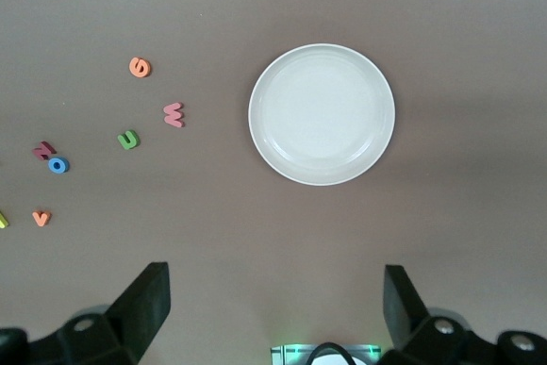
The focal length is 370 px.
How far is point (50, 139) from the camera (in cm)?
53.8
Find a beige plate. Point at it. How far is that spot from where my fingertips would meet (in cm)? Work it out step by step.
Where the fingertips would meet: at (280, 273), depth ≈ 16.4 cm
Beige plate: at (322, 114), depth ≈ 51.5 cm
Ahead = object depth - fingertip depth = 51.5 - 16.4 = 35.1 cm
Right of the fingertips ≈ 3.6 cm
Down from the fingertips ≈ -9.6 cm
Straight-line distance = √(ahead² + right² + down²) = √(35.1² + 3.6² + (-9.6)²) = 36.6 cm
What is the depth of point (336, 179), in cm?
52.9
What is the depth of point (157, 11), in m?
0.48
